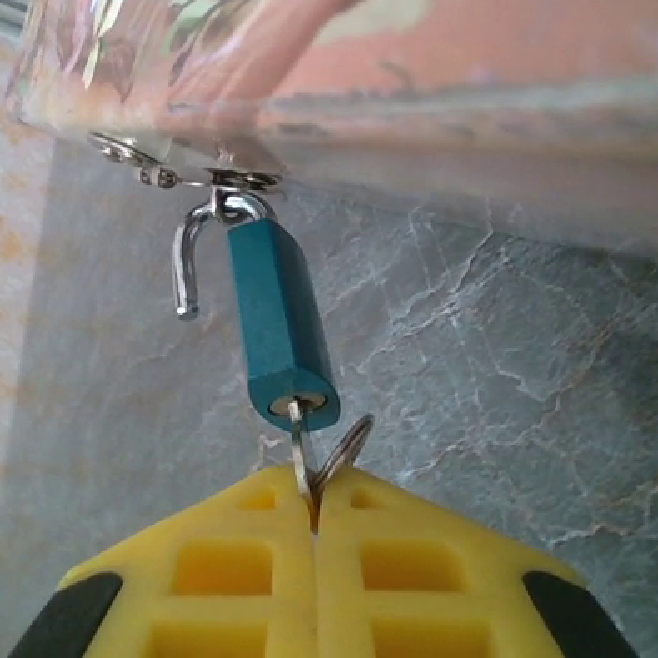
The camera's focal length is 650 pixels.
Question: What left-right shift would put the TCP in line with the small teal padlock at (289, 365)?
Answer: Taken left-right from the claw, the small teal padlock at (289, 365) is located 4 millimetres to the left.

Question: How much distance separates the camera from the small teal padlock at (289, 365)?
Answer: From where the picture was taken, the small teal padlock at (289, 365) is about 86 millimetres away.

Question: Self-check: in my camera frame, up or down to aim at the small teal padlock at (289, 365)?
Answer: In the camera picture, the jaws need to travel toward the small teal padlock at (289, 365) by going up.

